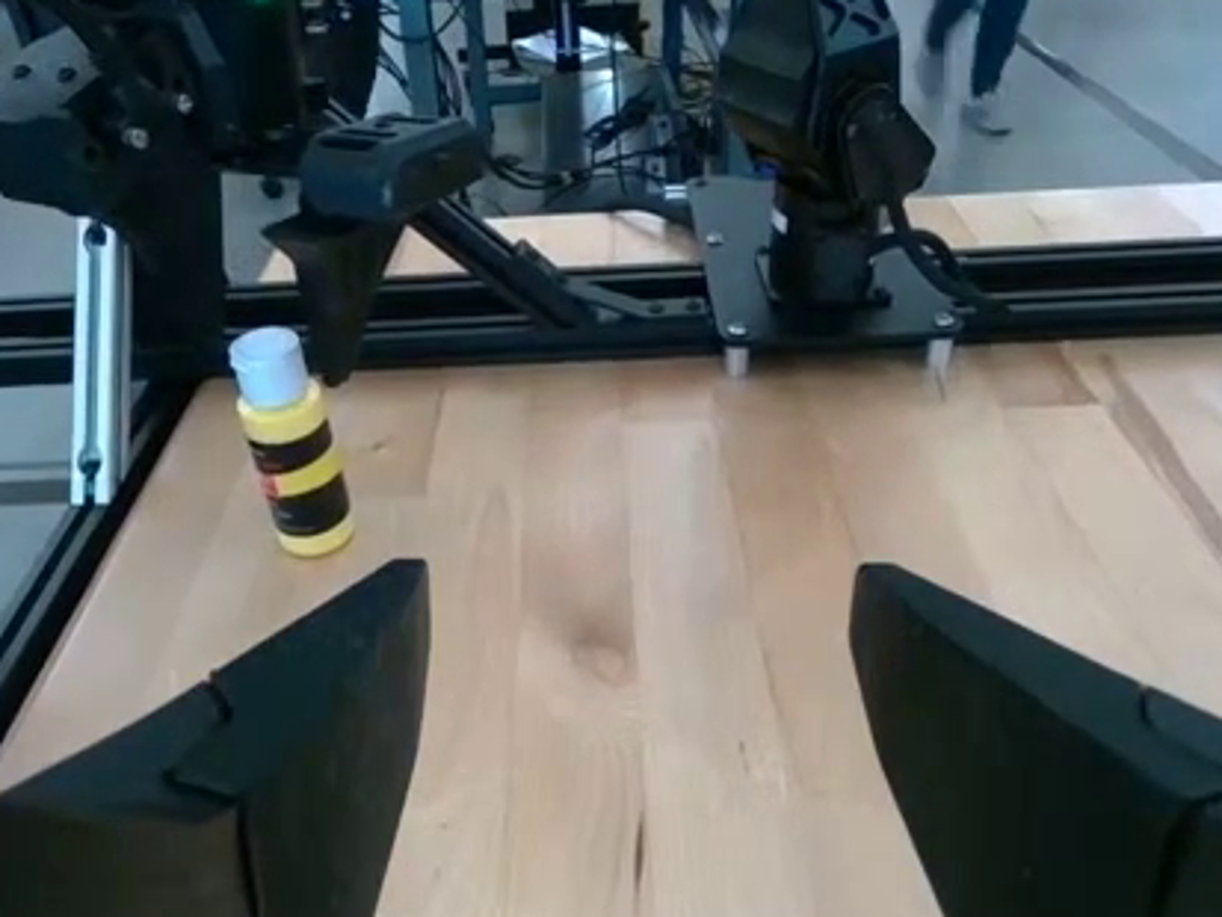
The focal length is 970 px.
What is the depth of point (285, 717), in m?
0.07
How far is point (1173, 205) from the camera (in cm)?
62.6
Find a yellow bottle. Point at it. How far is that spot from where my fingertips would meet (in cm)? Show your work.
Where the fingertips would meet: at (654, 603), depth ≈ 10.9 cm
Yellow bottle: at (279, 391), depth ≈ 37.3 cm
Ahead = object depth - fingertip depth = 37.3 - 10.9 = 26.4 cm
Right of the fingertips ≈ -12.0 cm
Down from the fingertips ≈ -3.7 cm
Total distance = √(ahead² + right² + down²) = √(26.4² + (-12.0)² + (-3.7)²) = 29.2 cm
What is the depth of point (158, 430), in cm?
50.6
